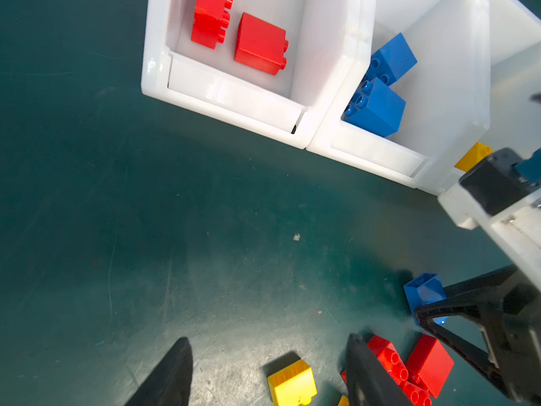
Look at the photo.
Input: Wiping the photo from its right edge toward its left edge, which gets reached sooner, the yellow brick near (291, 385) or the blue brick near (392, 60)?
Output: the blue brick
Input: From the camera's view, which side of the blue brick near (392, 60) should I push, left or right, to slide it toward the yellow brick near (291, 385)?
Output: right
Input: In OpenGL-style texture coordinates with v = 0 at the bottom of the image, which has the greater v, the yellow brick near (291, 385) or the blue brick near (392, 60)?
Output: the blue brick
